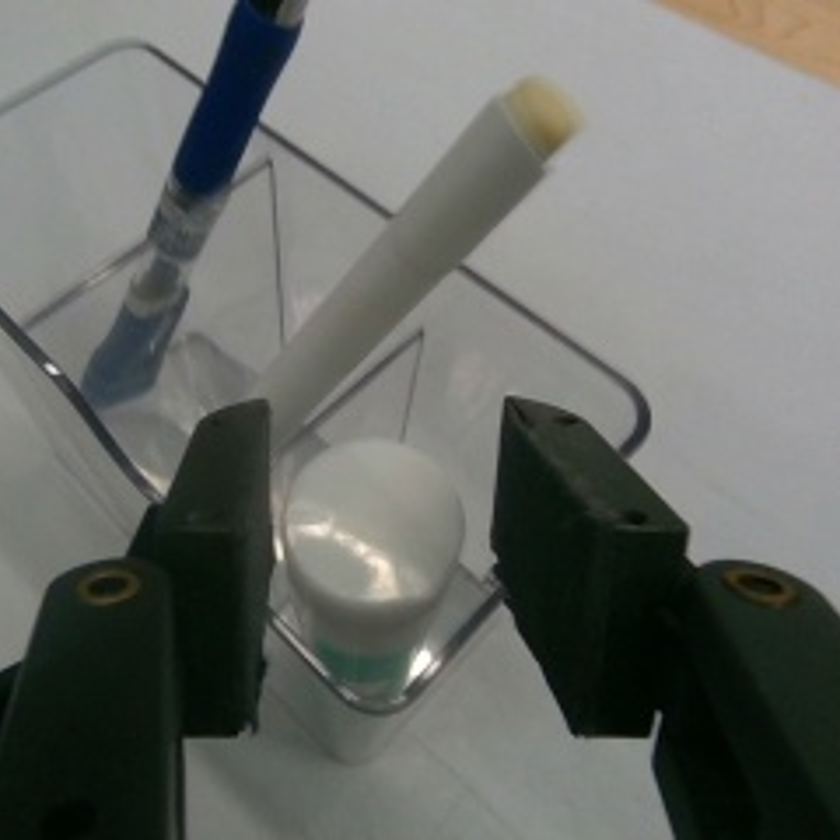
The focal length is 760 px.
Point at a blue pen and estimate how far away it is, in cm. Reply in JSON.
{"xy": [264, 61], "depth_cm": 12.3}
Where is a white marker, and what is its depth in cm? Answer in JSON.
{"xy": [484, 173], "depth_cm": 10.4}
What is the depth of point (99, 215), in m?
0.177
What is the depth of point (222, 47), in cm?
12.5
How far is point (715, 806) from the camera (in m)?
0.064
